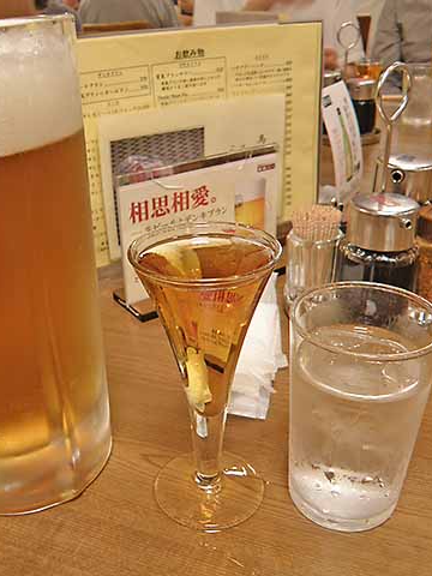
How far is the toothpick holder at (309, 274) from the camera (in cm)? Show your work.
Edge pixels: (293, 230), (288, 313)
True size ≈ 6.3 cm
Apparent size = √((293 − 288)² + (313 − 230)²) = 83 px
Focal length ≈ 580 px
Distance = focal length × true size ÷ apparent size = 580 × 6.3 ÷ 83 = 44.0 cm
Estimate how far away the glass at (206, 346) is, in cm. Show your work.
Edge pixels: (210, 221), (188, 527)
True size ≈ 14.2 cm
Apparent size = √((210 − 188)² + (527 − 221)²) = 307 px
Distance = focal length × true size ÷ apparent size = 580 × 14.2 ÷ 307 = 26.8 cm
